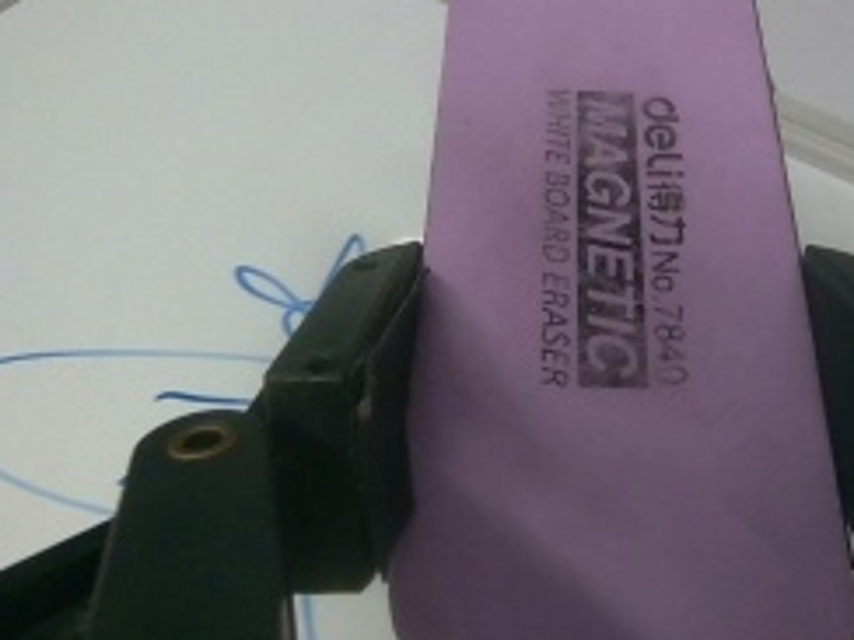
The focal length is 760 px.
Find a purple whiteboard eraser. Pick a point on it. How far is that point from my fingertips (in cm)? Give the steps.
Where the fingertips would meet: pixel (594, 309), depth ≈ 11.2 cm
Purple whiteboard eraser: pixel (624, 554), depth ≈ 8.1 cm
Forward = object depth − fingertip depth = 8.1 − 11.2 = -3.1 cm
Right of the fingertips ≈ 0.1 cm
Down from the fingertips ≈ 2.4 cm
Distance = √(forward² + right² + down²) = √((-3.1)² + 0.1² + 2.4²) = 3.9 cm
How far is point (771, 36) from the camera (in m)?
0.242
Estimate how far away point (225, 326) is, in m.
0.187
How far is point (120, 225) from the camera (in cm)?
20.8
